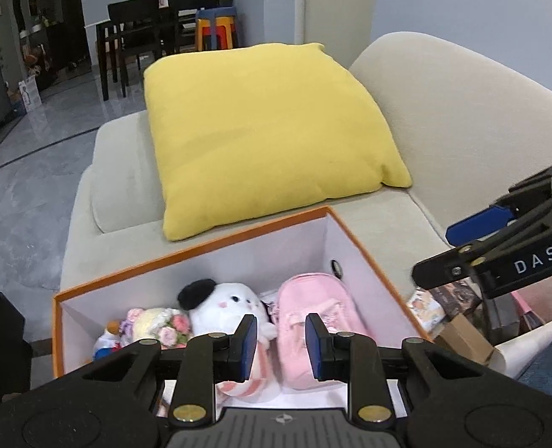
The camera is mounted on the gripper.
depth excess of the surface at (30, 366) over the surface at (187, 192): 21.8 centimetres.
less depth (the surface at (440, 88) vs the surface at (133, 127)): The surface at (440, 88).
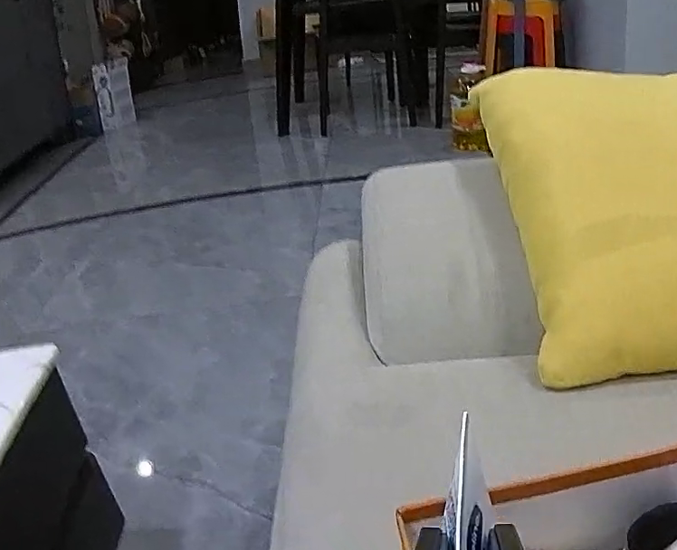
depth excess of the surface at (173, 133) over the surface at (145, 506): 207.8 centimetres.
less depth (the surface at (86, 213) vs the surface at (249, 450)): The surface at (249, 450).
